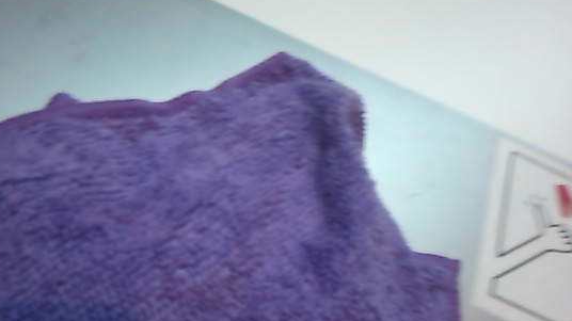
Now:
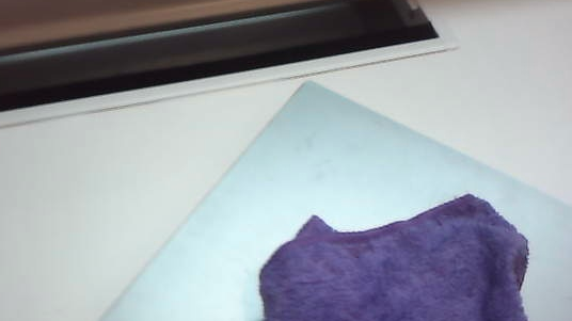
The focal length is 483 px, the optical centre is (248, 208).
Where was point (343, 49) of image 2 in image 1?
out of view
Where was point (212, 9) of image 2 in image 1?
out of view
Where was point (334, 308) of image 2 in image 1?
[75, 211]
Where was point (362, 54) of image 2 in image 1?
out of view
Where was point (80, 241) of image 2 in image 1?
out of view
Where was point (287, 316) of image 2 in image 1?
out of view
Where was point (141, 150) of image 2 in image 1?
out of view
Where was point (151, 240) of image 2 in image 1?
out of view
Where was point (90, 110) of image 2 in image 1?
out of view
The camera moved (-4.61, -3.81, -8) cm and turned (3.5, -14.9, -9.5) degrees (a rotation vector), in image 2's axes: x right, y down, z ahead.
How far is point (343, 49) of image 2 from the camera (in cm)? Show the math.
Match in image 1: out of view, so can't triangulate
Estimated depth: about 39.3 cm
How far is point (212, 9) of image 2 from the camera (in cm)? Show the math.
Match in image 1: out of view, so can't triangulate
Estimated depth: about 42.4 cm
